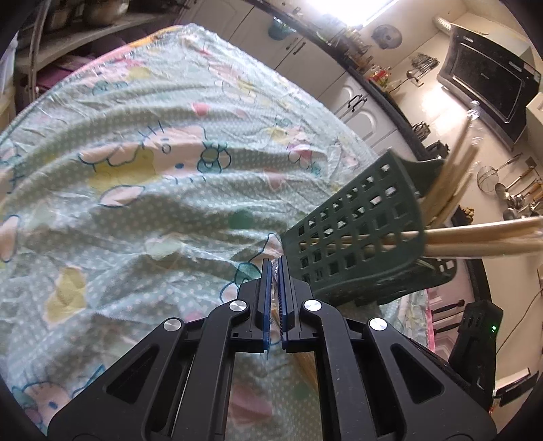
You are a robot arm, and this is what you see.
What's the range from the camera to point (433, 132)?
I'd estimate 106.3 centimeters.
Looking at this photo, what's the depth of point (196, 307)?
Looks like 11.5 centimeters.
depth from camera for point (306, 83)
The depth is 133.9 centimeters.
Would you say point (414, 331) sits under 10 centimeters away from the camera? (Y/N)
N
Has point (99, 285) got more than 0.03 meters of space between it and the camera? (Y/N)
Y
